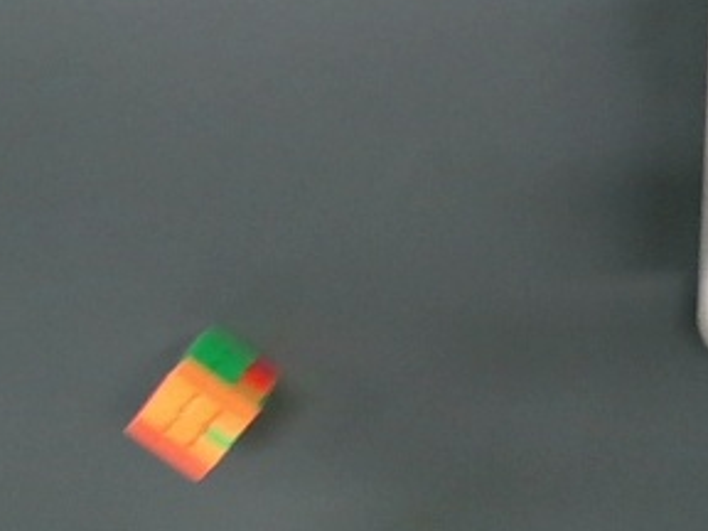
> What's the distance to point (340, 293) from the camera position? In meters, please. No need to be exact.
0.57 m.
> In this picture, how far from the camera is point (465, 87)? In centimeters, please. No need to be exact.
52 cm.
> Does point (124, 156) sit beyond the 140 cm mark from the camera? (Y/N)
N.
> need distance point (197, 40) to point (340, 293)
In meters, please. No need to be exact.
0.17 m.
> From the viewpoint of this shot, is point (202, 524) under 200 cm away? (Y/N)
Y.
